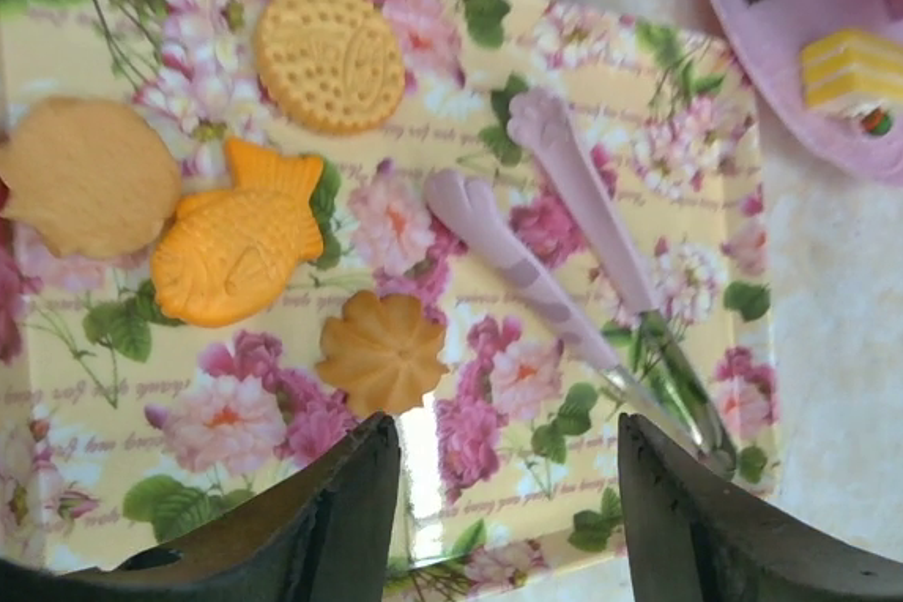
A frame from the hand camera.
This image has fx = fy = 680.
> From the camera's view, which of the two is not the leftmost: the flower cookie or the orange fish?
The flower cookie.
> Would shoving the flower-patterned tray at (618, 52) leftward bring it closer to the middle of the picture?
Yes.
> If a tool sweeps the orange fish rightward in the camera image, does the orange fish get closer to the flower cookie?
Yes.
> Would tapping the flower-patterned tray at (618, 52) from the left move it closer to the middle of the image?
No.
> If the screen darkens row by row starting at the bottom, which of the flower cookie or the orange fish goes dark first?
The flower cookie.
